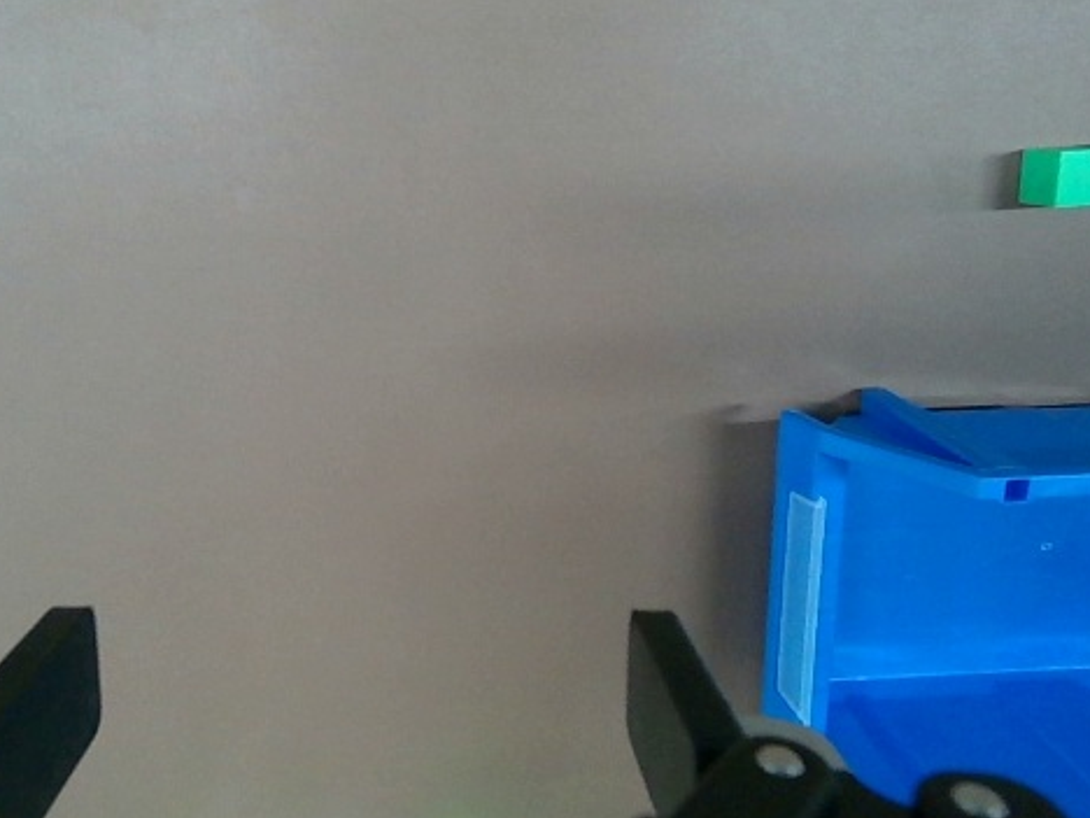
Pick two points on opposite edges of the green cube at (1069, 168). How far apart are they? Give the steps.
Actual size ≈ 3.5 cm
Edge pixels: (1069, 147), (1069, 206)
Apparent size = 206 - 147 = 59 px
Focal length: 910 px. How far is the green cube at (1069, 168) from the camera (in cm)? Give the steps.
Depth = focal length × actual size / apparent size = 910 × 3.5 / 59 = 54.0 cm
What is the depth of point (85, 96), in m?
0.559
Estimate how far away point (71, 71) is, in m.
0.555
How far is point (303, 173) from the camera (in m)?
0.570
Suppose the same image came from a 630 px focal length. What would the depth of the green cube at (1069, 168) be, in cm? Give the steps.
Depth = focal length × actual size / apparent size = 630 × 3.5 / 59 = 37.4 cm
